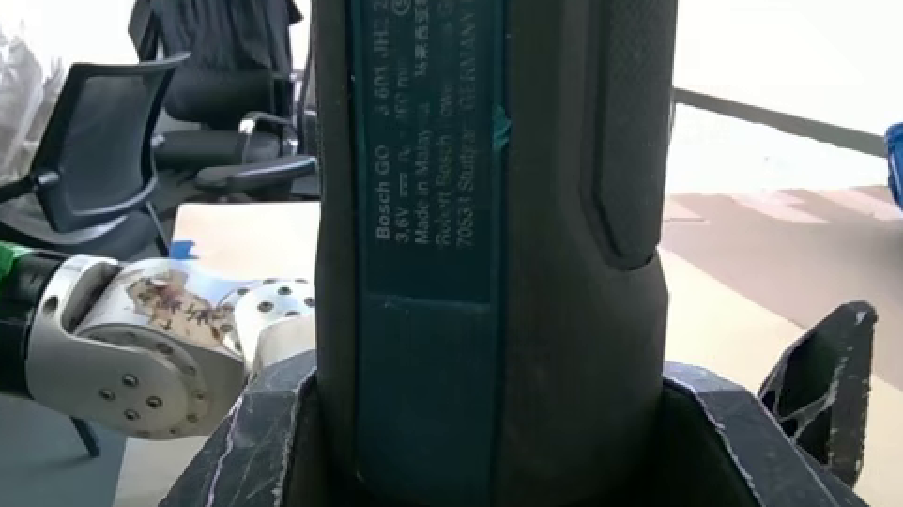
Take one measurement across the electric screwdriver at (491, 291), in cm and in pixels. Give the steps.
Actual size ≈ 3.4 cm
Opposite edges: (320, 291), (665, 291)
Size in the image = 665 - 320 = 345 px
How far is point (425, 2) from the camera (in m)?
0.061
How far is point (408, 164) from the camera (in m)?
0.065
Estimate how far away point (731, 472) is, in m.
0.066
